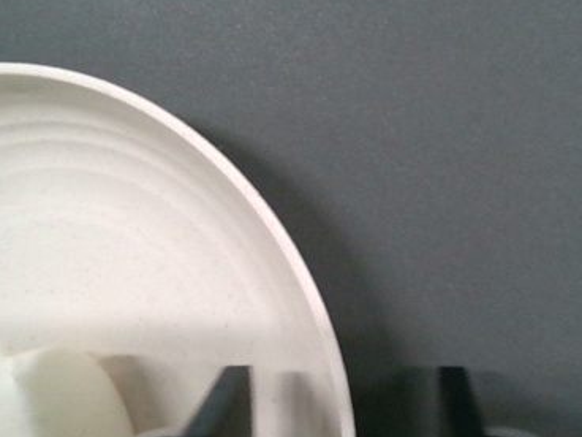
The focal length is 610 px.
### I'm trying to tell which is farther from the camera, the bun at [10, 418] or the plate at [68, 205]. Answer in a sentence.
The plate, it's more distant.

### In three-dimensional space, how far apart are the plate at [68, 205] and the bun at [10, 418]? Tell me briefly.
Somewhere around 60 mm.

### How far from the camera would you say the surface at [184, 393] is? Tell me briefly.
About 180 mm.

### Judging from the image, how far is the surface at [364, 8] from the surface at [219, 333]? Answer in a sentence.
That's roughly 97 mm.

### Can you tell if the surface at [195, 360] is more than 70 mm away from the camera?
Yes.

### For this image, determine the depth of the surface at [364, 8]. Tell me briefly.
165 mm from the camera.

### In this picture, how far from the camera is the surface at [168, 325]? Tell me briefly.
177 mm.

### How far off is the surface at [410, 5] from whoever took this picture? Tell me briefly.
Maybe 162 mm.

